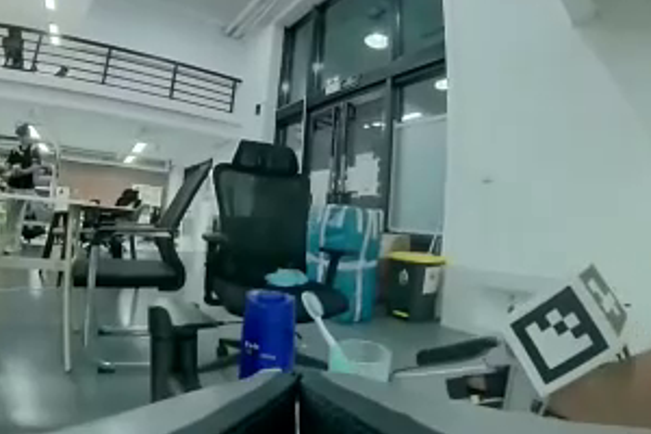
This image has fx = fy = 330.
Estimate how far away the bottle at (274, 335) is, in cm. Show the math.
Actual size ≈ 5.4 cm
Endpoints: (241, 335), (296, 335)
Size in the image = 296 - 241 = 55 px
Distance = focal length · actual size / size in the image = 330 · 5.4 / 55 = 32.4 cm
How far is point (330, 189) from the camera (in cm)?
427.7
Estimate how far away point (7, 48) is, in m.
3.96
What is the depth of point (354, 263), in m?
2.35
